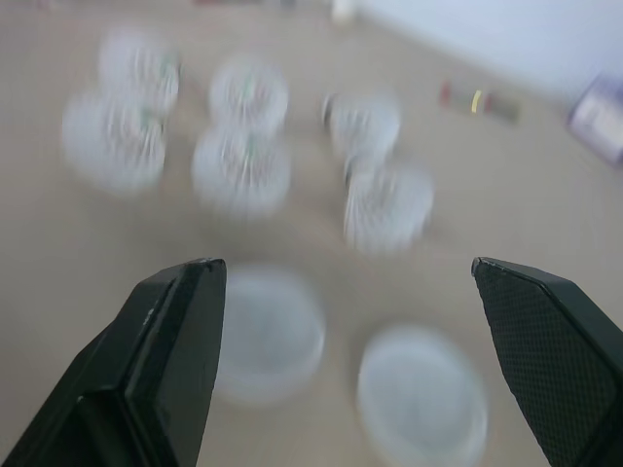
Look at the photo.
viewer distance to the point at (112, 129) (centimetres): 27.8
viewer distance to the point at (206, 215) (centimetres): 25.4
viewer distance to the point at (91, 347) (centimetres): 6.0
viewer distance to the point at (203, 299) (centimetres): 8.0
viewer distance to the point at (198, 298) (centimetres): 7.5
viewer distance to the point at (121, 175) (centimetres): 25.5
